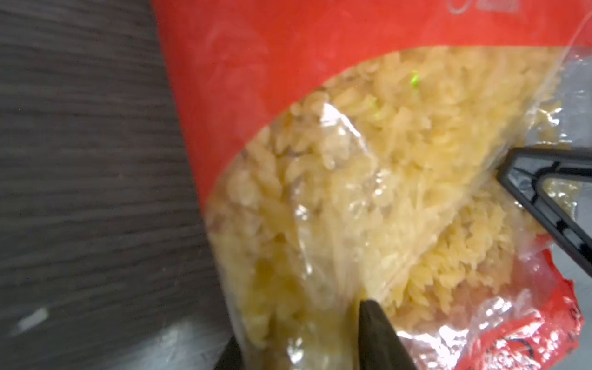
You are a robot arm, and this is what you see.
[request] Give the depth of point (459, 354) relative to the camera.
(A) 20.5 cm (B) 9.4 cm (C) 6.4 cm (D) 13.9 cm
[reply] D
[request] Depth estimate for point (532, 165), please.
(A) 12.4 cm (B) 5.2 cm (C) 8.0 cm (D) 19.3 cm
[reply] A
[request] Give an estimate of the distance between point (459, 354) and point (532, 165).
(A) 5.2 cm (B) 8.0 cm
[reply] B
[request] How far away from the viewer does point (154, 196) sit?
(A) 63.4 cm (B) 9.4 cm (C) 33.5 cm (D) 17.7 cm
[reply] B
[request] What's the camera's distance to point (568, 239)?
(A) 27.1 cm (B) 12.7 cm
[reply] B
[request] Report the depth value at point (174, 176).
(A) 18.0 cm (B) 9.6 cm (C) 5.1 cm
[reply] B
